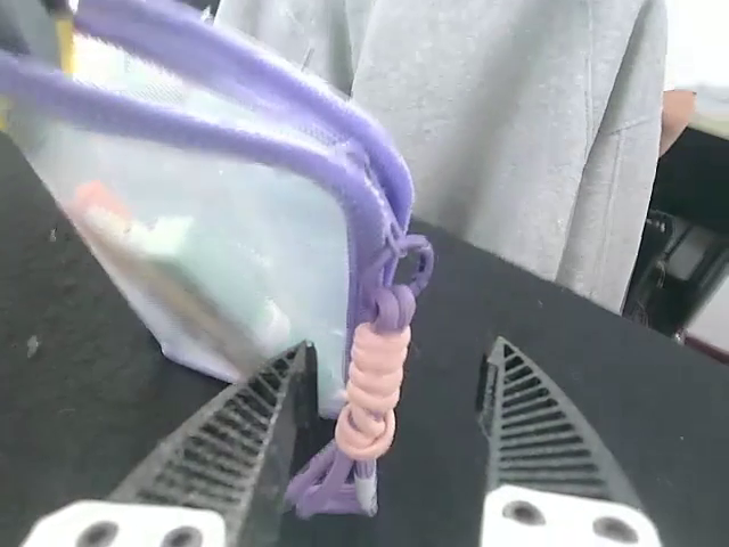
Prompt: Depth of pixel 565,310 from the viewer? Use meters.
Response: 0.386 meters

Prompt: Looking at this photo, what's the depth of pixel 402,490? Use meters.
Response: 0.250 meters

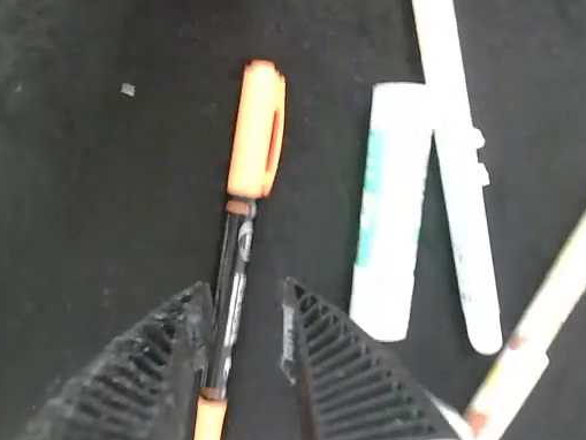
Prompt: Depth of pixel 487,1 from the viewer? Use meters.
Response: 0.192 meters

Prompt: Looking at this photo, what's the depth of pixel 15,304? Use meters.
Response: 0.177 meters

